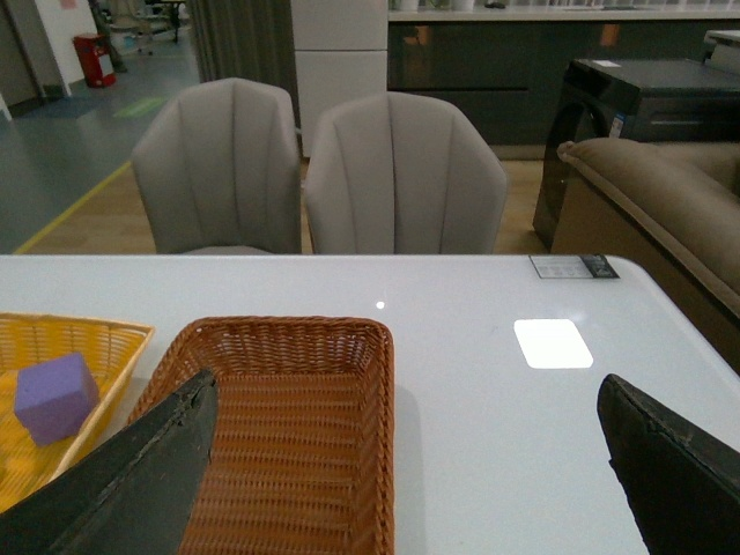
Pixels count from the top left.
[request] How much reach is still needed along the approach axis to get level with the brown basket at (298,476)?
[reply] 21.2 centimeters
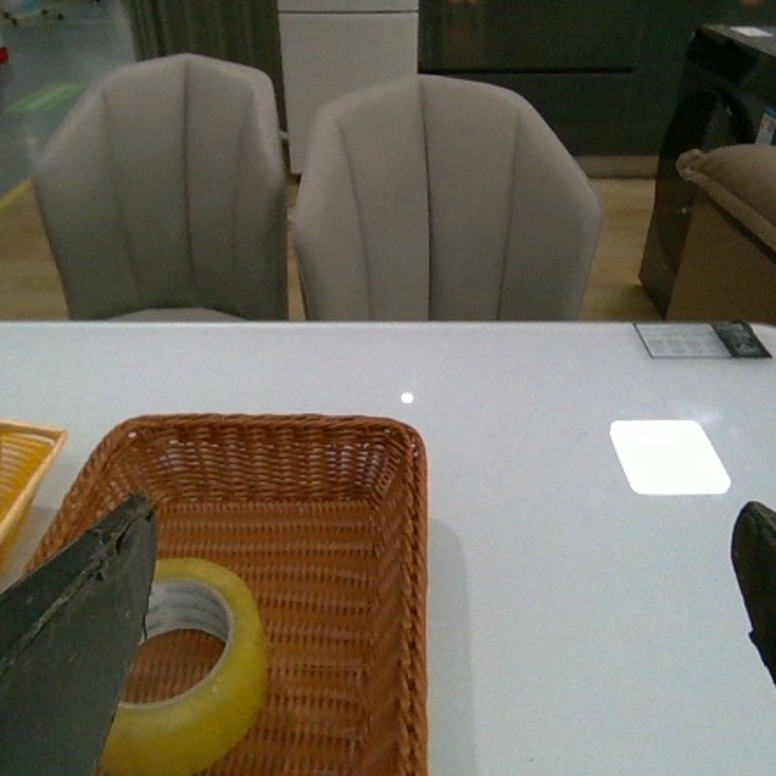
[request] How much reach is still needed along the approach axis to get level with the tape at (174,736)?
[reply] 13.5 centimeters
